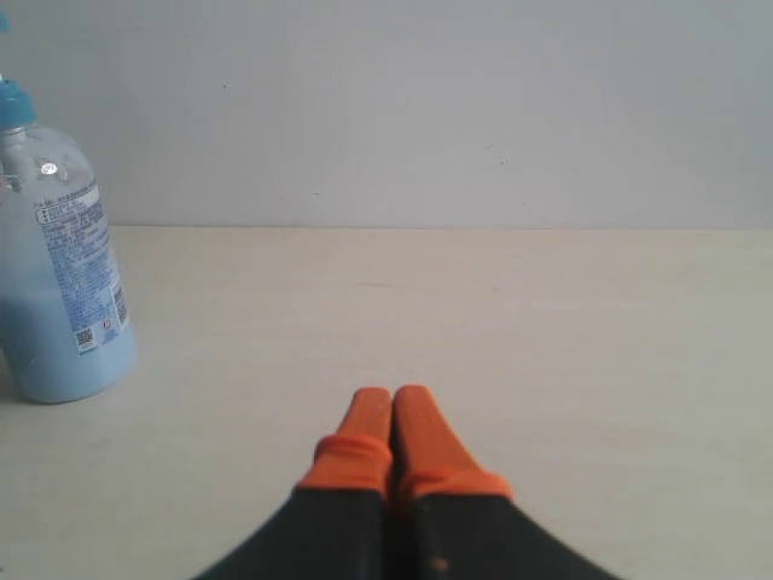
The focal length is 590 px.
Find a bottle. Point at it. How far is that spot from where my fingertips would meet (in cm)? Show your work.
Where the fingertips would meet: at (392, 433), depth ≈ 12.0 cm
Bottle: at (65, 326), depth ≈ 40.9 cm
Ahead = object depth − fingertip depth = 40.9 − 12.0 = 28.9 cm
Right of the fingertips ≈ -21.9 cm
Down from the fingertips ≈ 0.8 cm
Total distance = √(ahead² + right² + down²) = √(28.9² + (-21.9)² + 0.8²) = 36.3 cm
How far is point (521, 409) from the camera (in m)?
0.422
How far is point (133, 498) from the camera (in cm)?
35.8
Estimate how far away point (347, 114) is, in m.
0.641
